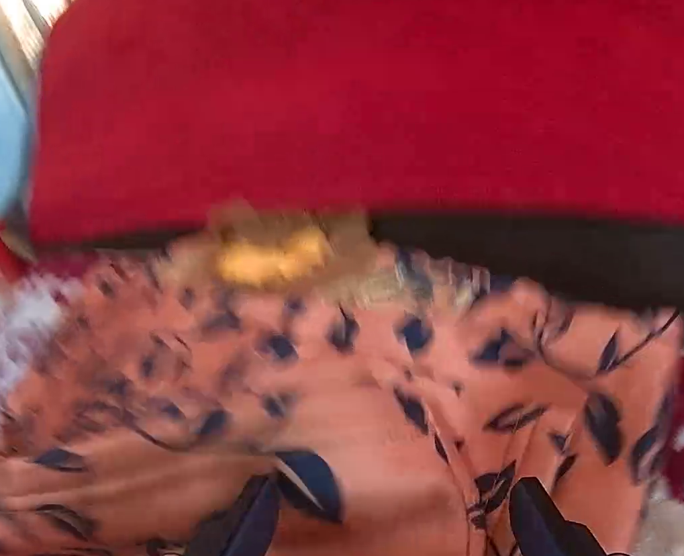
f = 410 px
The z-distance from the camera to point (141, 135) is 420 mm.
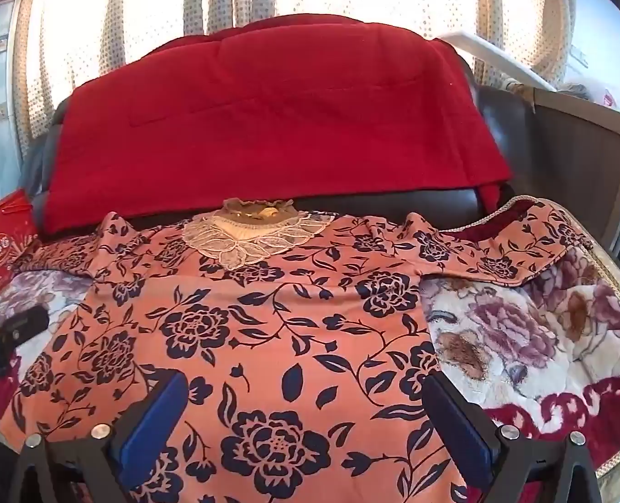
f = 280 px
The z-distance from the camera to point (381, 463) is 153 mm.
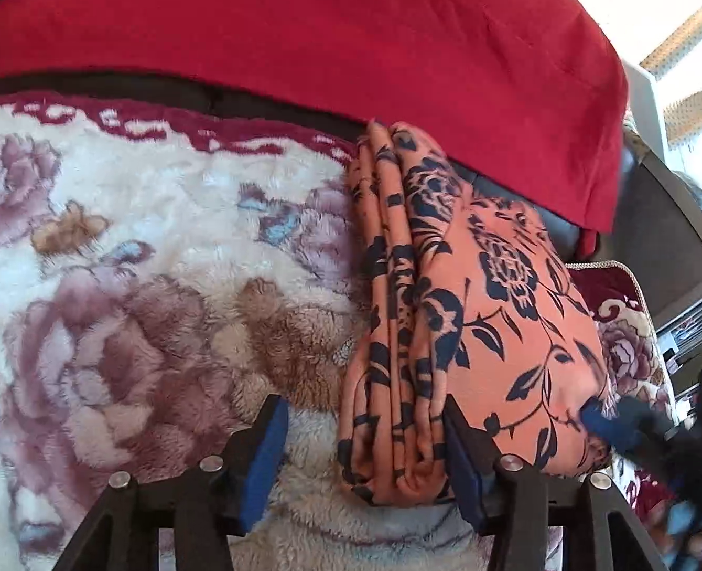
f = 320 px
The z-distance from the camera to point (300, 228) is 184 mm.
